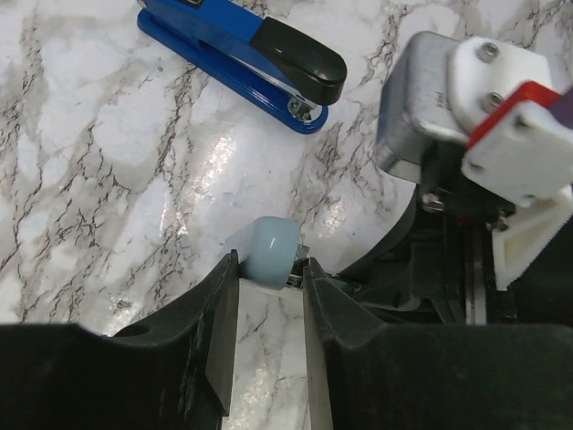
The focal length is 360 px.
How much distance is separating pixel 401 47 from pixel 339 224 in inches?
6.91

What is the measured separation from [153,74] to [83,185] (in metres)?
0.092

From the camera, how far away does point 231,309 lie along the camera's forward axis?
10.4cm

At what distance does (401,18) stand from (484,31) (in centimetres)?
9.6

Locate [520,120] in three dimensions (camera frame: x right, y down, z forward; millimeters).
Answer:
(50, -20, 76)

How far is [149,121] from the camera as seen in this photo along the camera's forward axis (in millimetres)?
248

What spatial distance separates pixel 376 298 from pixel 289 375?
0.097 metres

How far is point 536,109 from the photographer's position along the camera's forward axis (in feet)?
0.248

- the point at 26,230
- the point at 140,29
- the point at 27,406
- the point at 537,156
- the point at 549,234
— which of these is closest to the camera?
the point at 27,406

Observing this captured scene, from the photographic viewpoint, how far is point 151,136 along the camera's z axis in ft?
0.809

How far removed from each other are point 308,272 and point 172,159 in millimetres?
163

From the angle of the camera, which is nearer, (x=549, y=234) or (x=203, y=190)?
(x=549, y=234)

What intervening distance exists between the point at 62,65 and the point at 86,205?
0.097m

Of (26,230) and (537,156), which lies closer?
(537,156)

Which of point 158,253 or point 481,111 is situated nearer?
point 481,111

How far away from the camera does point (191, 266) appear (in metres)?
0.239

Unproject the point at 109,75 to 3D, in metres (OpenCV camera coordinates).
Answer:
(-0.121, -0.096, 0.246)

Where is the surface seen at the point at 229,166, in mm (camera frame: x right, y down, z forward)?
(-41, -35, 258)

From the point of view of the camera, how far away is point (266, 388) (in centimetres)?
23.9

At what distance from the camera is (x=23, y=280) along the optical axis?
0.211 m

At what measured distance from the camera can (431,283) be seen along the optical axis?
135 mm

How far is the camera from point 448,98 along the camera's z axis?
9.2 centimetres

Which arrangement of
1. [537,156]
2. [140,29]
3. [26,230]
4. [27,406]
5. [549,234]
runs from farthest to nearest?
[140,29], [26,230], [549,234], [537,156], [27,406]
